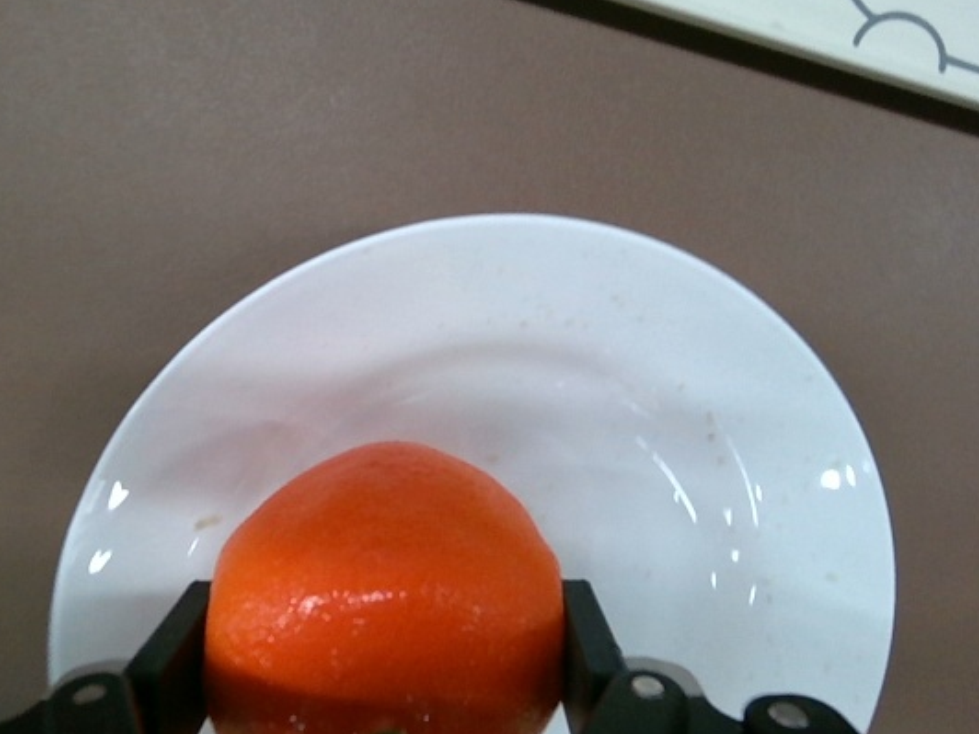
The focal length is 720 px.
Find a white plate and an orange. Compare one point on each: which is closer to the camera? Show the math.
White plate: at (676, 440), depth ≈ 20.0 cm
Orange: at (385, 630), depth ≈ 12.3 cm
Depths: 12.3 < 20.0
Answer: orange
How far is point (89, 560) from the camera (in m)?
0.173
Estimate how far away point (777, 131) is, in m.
0.211
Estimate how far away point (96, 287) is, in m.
0.193
